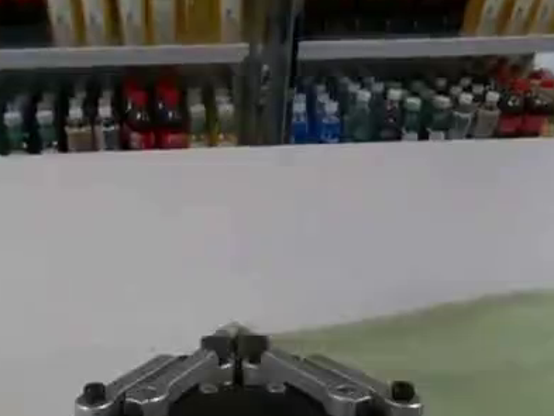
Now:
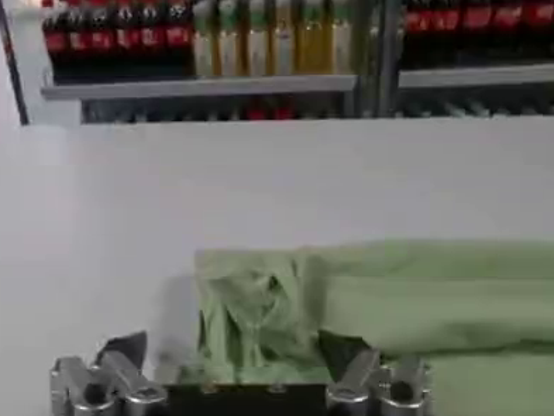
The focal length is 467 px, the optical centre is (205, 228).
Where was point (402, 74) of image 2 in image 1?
[301, 44]
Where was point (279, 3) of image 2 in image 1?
out of view
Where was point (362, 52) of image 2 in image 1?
[254, 16]
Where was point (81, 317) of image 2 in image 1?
out of view
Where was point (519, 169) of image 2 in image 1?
[551, 260]
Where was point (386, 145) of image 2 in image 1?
[352, 206]
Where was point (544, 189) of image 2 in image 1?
out of view
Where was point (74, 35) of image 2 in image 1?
out of view
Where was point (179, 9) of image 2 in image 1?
out of view
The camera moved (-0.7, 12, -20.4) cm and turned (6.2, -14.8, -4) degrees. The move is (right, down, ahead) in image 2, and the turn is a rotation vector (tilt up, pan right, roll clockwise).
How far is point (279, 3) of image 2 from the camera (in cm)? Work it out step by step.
Match in image 1: out of view, so can't triangulate
Depth by eye ≈ 120.9 cm
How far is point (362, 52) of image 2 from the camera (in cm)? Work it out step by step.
Match in image 1: (254, 16)
Lens distortion: small
Without the rotation = (254, 16) rotated by (-6.2, 14.8, 4) degrees = (391, 71)
Shift in x = 391 − 362 = 29 px
Pixels from centre = 391 − 205 = 186 px
Depth = (focal length × move right − pixels from centre × move ahead) ÷ shift = (467 × (-0.7) − 186 × (-20.4)) ÷ 29 = (-326.9 − (-3794.4)) ÷ 29 = 3467.5 ÷ 29 = 119.6 cm
